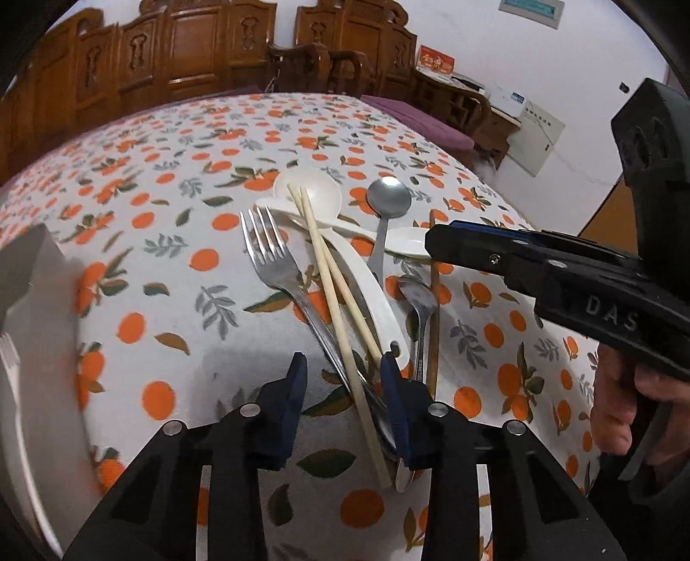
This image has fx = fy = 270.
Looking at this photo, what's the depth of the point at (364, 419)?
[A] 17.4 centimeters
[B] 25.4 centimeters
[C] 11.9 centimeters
C
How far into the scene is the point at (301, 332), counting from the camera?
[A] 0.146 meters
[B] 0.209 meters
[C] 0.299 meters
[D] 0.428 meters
A
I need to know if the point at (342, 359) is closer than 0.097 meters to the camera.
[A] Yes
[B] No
B
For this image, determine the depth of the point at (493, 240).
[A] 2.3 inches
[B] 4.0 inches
B
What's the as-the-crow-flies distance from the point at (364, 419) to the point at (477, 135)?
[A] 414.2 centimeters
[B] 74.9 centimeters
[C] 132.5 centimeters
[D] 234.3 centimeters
C
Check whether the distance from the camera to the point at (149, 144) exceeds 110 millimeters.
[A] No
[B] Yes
B
